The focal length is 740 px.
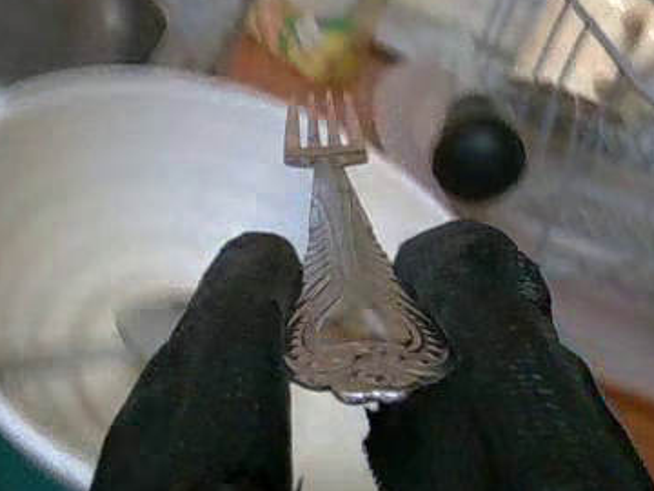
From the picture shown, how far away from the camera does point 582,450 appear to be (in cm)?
6.2

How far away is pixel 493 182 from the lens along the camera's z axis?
0.37 metres

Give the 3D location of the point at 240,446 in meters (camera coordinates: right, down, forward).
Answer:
(-0.007, 0.016, 0.061)

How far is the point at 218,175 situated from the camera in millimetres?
259

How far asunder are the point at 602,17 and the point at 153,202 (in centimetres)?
34.5

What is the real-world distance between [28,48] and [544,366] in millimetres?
528

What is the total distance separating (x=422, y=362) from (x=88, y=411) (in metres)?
0.16

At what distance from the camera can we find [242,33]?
1.586 ft

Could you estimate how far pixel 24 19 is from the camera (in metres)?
0.50

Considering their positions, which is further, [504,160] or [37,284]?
[504,160]

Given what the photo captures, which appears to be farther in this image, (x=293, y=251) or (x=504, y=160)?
(x=504, y=160)

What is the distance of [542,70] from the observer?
47.2 cm

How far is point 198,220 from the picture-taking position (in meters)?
0.26

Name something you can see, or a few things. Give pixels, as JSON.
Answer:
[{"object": "fork", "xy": [331, 230]}]

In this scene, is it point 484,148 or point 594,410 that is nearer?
point 594,410

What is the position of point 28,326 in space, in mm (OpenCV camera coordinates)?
(-87, 23, 209)

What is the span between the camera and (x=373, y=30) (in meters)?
0.47

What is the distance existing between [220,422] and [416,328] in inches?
1.02
